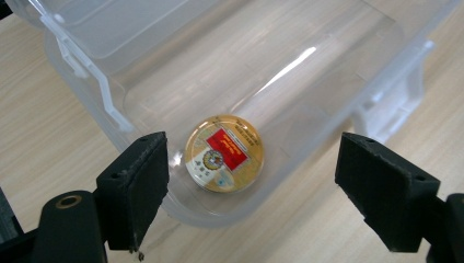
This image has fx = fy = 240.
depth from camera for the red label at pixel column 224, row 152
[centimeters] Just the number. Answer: 20.8
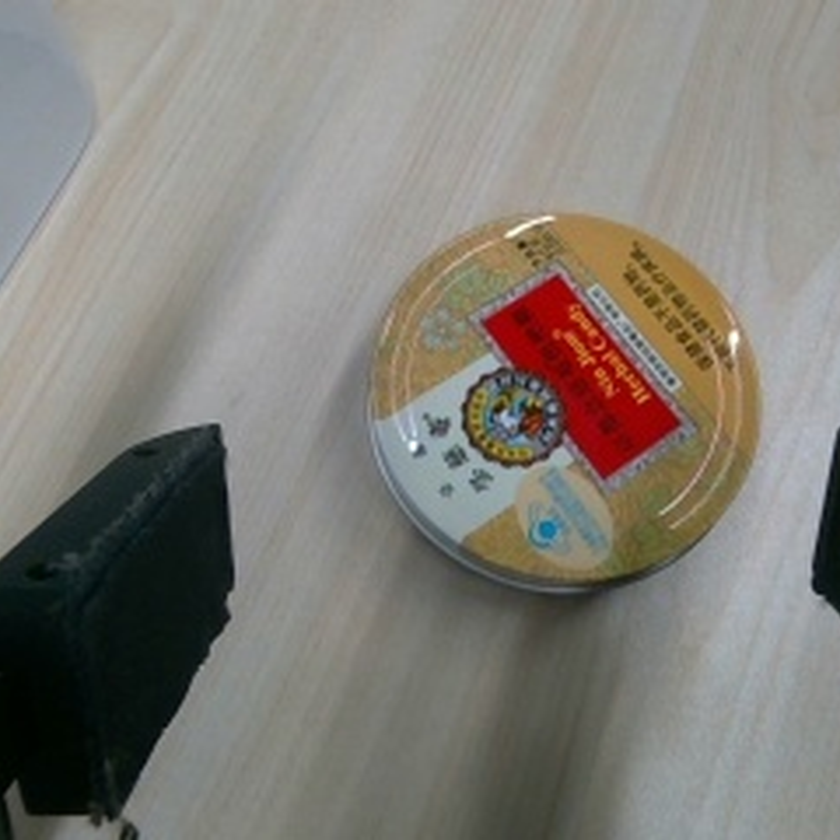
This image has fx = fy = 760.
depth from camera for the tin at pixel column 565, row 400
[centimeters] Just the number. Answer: 13.5
